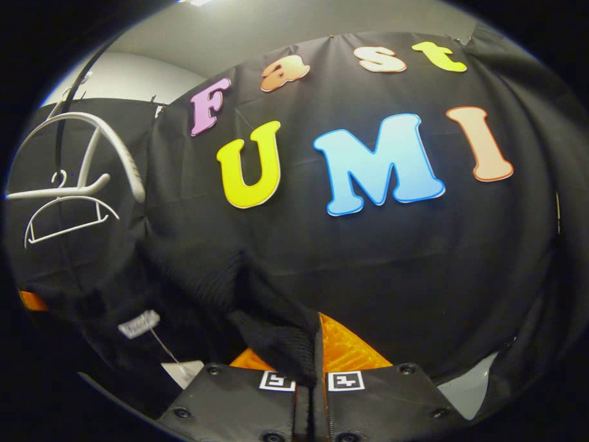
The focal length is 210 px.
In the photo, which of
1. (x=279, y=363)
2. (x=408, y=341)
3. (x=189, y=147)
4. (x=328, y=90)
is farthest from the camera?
(x=189, y=147)

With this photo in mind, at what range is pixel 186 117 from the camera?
88.6 cm

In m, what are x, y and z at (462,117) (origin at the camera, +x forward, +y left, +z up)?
(0.397, -0.516, 0.384)

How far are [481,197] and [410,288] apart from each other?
1.236ft

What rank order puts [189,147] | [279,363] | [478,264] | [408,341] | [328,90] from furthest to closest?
1. [189,147]
2. [328,90]
3. [408,341]
4. [478,264]
5. [279,363]

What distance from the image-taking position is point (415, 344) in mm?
475

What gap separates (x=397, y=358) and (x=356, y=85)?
110.7cm

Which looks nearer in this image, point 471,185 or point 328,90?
point 471,185

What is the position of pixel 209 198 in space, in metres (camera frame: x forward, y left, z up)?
(0.787, 0.348, 0.104)

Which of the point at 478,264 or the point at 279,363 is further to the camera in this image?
the point at 478,264

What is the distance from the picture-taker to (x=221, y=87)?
2.662 ft

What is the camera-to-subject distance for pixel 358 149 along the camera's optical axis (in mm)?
561

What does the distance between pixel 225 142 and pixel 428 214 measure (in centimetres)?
81.5

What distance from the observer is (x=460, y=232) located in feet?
1.435

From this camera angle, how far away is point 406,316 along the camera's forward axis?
0.497 m

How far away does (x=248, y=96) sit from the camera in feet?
2.445

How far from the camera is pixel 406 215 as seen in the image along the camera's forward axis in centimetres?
50.9

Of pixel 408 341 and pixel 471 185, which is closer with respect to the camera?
pixel 471 185

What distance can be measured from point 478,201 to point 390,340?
56.9cm

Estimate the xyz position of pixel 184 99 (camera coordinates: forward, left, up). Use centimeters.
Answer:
(91.3, 69.6, 84.7)

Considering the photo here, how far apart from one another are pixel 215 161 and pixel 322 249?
59.2 cm

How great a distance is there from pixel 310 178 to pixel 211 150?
0.497 metres

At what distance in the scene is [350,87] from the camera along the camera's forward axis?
1.841 ft
